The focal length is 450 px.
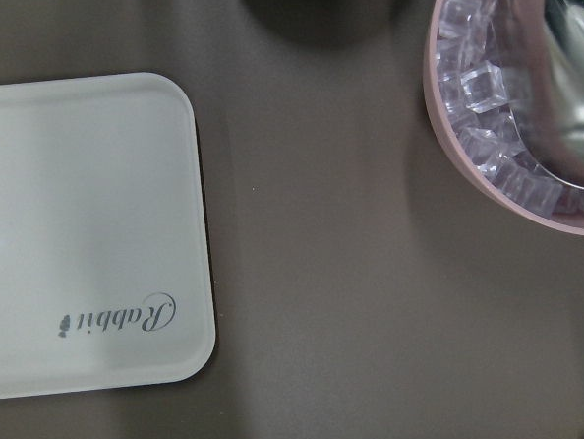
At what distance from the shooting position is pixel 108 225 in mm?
337

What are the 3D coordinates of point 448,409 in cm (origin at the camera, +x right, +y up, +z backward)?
(12.0, -14.5, -34.3)

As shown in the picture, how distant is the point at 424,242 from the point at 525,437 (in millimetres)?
171

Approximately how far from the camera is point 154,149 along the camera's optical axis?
336mm

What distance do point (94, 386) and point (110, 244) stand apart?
0.105 m

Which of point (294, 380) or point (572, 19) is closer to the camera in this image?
point (572, 19)

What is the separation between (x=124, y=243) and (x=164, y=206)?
4.0cm

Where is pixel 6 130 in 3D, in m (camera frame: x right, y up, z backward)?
(-0.208, 0.065, -0.335)

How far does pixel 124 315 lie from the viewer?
0.338m

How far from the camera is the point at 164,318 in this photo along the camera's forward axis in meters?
0.338

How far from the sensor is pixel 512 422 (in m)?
0.344

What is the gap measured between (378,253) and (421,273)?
36 millimetres

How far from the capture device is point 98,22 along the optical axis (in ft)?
1.097

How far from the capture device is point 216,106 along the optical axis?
33.6cm

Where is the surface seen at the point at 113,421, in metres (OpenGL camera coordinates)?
(-0.133, -0.151, -0.340)

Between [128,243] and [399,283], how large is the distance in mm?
204

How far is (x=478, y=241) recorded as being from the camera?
340 mm

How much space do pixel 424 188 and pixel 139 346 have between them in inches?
9.57

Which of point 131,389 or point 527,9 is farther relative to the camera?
point 131,389

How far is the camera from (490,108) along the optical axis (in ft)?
0.929
